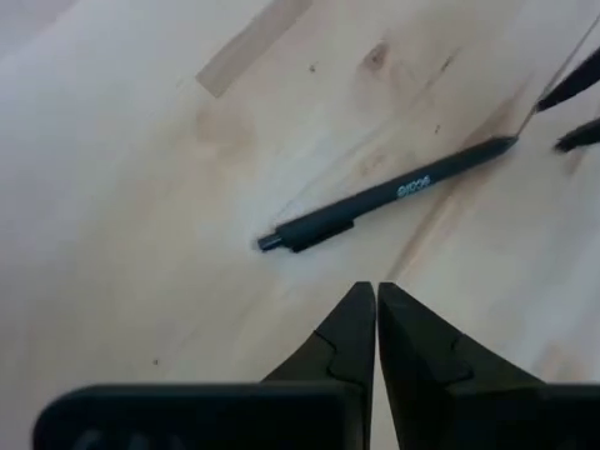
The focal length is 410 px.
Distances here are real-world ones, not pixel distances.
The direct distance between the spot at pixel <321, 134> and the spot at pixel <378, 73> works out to 0.043 meters.
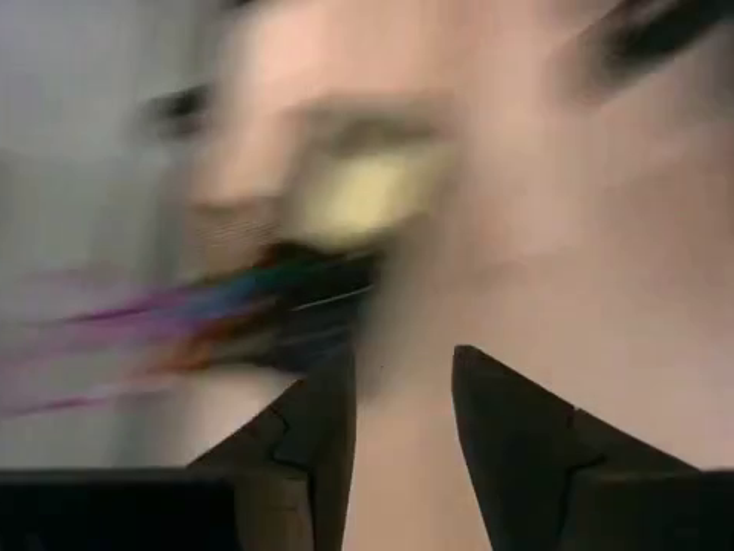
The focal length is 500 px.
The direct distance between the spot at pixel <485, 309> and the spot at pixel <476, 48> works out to 0.209 meters.
